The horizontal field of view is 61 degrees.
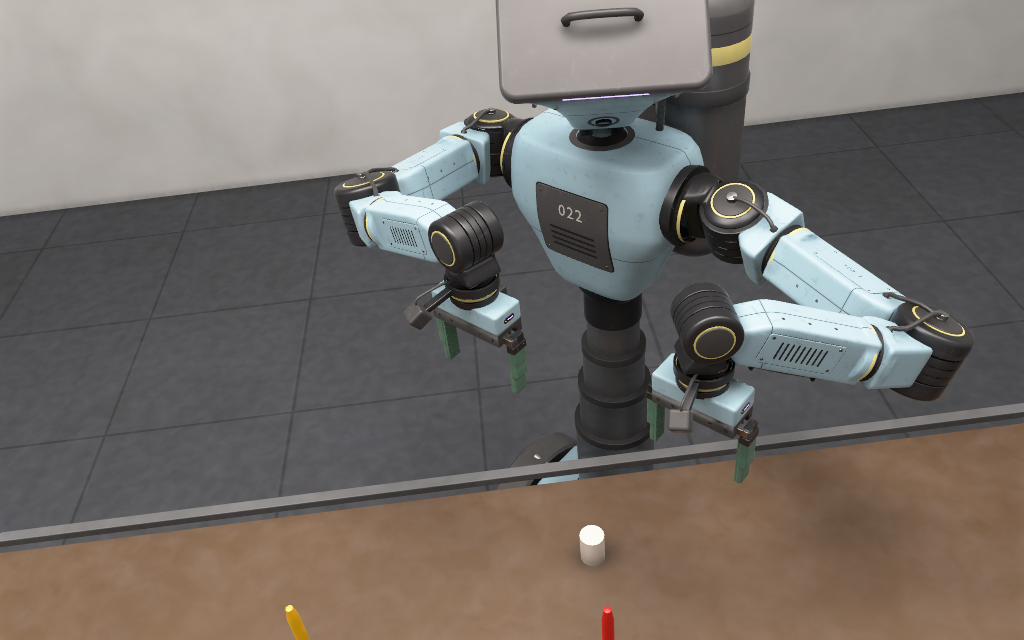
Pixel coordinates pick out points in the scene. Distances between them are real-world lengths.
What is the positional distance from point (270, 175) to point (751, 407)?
10.840 feet

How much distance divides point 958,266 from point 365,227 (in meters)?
2.562

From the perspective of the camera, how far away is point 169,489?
254.4 cm

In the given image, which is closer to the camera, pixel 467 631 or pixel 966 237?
pixel 467 631

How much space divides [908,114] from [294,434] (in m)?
3.058

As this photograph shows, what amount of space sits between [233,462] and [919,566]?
198.0 cm

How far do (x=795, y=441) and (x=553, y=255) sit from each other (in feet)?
1.649

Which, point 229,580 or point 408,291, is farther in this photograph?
point 408,291

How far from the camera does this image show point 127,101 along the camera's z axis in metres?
3.646

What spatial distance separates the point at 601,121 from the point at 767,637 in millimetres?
748

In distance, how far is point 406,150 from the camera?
3.900 metres

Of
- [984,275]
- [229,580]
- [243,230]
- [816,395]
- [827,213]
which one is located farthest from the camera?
[243,230]

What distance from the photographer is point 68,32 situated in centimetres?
344.9

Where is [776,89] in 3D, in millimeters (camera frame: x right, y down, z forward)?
(1186, -1034, 3874)

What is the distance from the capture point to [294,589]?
1.291 meters

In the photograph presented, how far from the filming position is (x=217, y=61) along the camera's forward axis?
3574 mm

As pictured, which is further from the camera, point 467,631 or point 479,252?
point 467,631

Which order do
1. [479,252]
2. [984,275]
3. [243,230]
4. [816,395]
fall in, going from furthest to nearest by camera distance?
[243,230]
[984,275]
[816,395]
[479,252]

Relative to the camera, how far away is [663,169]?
1255 millimetres

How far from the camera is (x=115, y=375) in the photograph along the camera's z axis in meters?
2.975

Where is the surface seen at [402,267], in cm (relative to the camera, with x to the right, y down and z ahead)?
(-42.2, -20.2, 333.1)

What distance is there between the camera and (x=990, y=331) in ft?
9.061

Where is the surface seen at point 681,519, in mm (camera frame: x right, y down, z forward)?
(261, 307, 1328)
